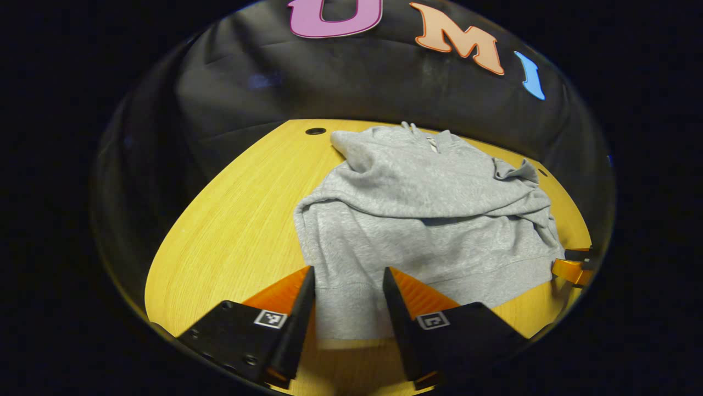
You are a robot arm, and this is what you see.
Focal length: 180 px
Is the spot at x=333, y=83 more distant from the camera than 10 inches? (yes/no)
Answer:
yes
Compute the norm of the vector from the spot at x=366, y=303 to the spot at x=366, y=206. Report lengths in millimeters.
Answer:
about 112 millimeters
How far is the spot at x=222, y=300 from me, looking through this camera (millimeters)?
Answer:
about 107 millimeters
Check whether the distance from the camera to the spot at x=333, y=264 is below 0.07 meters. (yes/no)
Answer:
no
